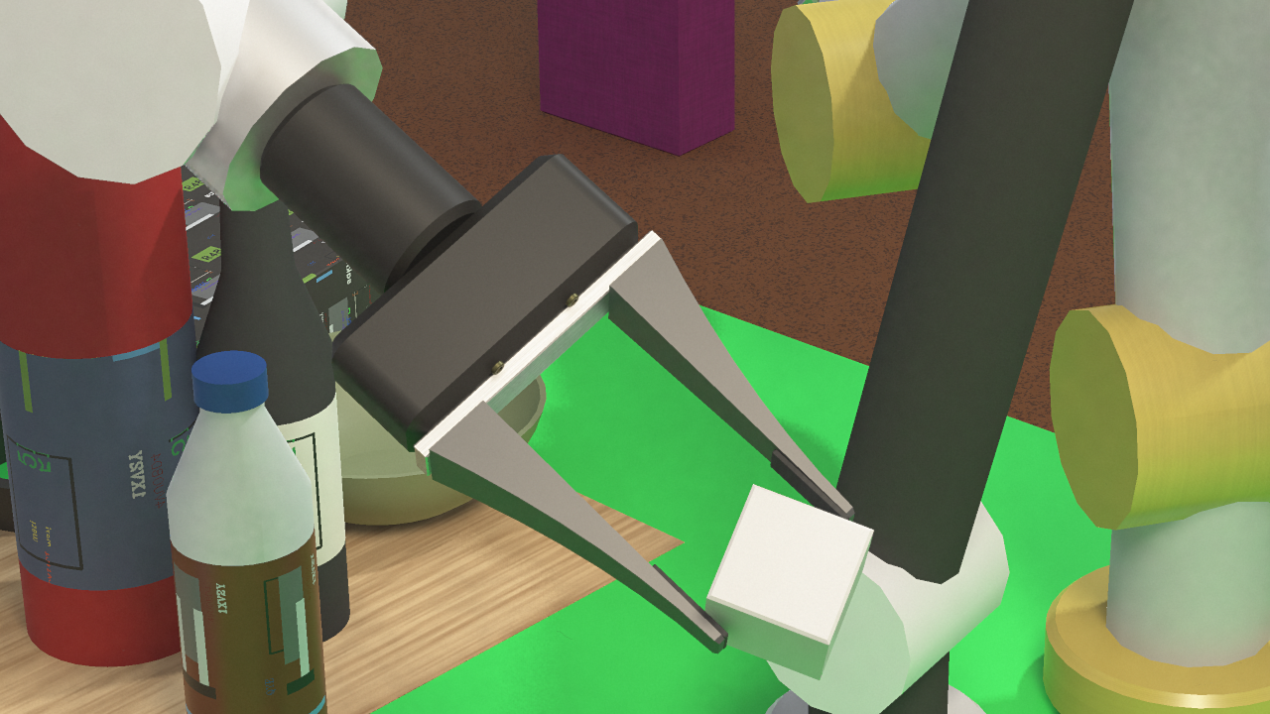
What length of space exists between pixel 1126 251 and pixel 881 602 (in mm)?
187

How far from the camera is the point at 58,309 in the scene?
4.394 ft

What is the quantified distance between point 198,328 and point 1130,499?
51.4 cm

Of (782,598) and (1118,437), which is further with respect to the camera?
(1118,437)

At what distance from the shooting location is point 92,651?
1.42m

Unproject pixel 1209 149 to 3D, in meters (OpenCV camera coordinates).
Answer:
(0.229, -0.083, 1.259)

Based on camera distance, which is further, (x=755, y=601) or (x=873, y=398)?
(x=873, y=398)

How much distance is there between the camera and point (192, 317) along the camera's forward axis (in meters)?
1.39

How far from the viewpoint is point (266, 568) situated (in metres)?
1.28

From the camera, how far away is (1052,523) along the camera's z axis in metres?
1.52

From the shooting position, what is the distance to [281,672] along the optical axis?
1.31m

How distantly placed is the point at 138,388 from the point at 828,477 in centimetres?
37.3

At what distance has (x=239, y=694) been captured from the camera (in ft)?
4.29

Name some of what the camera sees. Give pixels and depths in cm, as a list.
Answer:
- bottle [244, 552]: 127.6 cm

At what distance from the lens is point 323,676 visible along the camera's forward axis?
1336 millimetres

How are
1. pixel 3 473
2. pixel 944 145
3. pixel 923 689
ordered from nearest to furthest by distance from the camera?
pixel 944 145, pixel 923 689, pixel 3 473

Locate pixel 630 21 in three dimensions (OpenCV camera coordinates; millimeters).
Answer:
(-6, -421, 3966)

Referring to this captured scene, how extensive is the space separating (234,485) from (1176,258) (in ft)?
1.28
